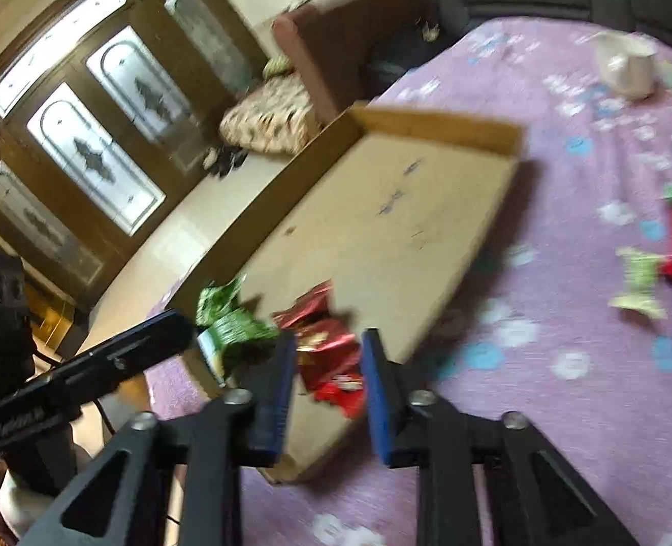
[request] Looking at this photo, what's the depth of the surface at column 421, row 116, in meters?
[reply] 0.258 meters
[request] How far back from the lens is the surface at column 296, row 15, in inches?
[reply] 35.1 inches
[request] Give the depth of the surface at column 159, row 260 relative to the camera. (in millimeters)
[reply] 2198 millimeters
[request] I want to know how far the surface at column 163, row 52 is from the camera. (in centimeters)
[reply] 194.9 centimeters
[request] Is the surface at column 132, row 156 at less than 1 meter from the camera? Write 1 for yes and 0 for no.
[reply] 0
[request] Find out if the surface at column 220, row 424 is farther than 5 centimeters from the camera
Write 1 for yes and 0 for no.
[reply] 1
